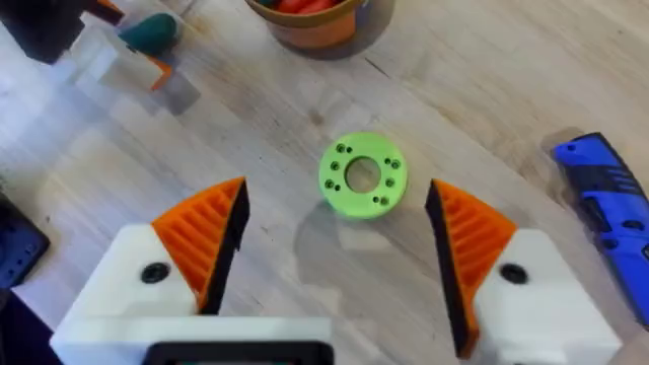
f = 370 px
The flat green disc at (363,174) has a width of 9 cm.
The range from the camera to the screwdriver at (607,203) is 33 cm.
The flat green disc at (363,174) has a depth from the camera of 39 cm.
